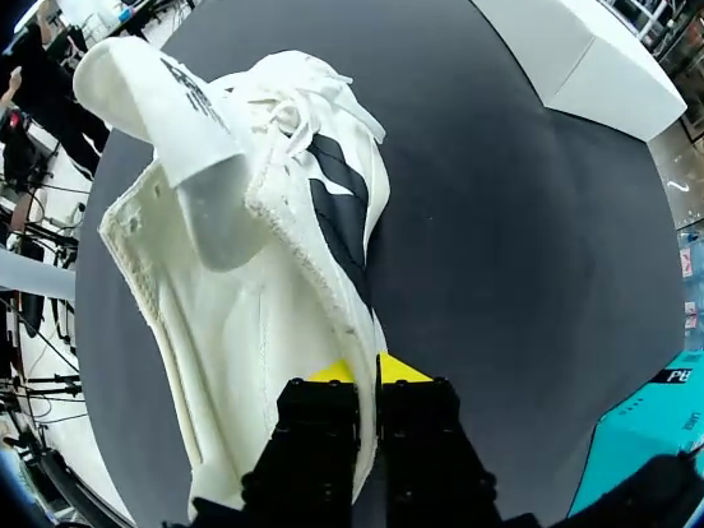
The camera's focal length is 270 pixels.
the point at x=573, y=258 observed depth - 8.0 inches
the point at x=388, y=128 camera range - 9.3 inches
nearer item, the point at x=389, y=32 vs the point at x=518, y=311 - the point at x=518, y=311
distance the point at x=561, y=101 to the point at x=388, y=128 - 9.6 inches
direct distance the point at x=389, y=32–the point at x=532, y=276 - 14.4 inches
estimated depth of the point at x=561, y=101 - 8.5 inches
distance camera to the point at x=570, y=343 - 7.5 inches
